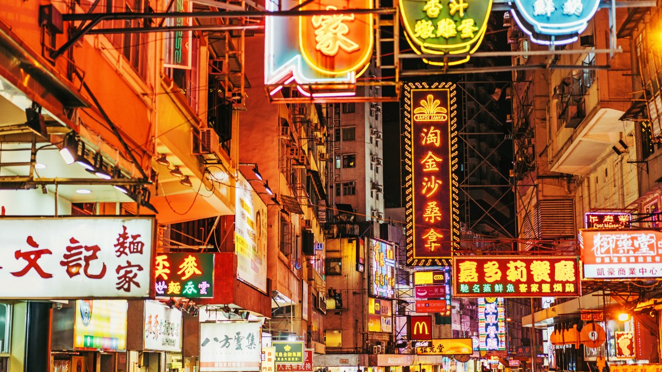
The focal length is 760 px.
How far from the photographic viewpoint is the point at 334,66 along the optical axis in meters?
9.67

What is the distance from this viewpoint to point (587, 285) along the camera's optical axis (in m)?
20.9

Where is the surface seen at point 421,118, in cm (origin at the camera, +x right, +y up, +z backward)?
(307, 230, -2581)

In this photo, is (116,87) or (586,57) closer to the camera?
(116,87)

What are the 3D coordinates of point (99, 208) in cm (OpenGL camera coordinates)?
(-373, -37, -1223)

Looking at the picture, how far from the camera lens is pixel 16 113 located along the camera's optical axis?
7336mm

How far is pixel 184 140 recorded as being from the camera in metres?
13.5

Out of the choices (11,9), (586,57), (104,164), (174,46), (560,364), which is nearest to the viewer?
(11,9)

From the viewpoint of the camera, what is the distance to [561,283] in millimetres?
19531

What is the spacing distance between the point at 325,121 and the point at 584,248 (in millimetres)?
30840

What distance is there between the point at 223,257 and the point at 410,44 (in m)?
6.90

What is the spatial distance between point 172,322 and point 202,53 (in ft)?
18.2

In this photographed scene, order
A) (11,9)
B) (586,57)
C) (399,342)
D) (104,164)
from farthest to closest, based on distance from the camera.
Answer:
(399,342) > (586,57) > (104,164) > (11,9)

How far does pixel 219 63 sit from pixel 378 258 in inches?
1769

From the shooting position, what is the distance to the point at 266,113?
2730 cm

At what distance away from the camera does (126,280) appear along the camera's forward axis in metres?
7.21

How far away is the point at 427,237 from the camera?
80.4 ft

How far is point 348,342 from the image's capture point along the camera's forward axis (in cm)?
5709

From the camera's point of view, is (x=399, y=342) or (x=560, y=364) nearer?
(x=560, y=364)

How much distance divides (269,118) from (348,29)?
17629mm

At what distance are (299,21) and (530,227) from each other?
28481 mm

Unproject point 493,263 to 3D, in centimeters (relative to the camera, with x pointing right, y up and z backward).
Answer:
(424, -201, -1977)

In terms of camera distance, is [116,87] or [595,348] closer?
[116,87]
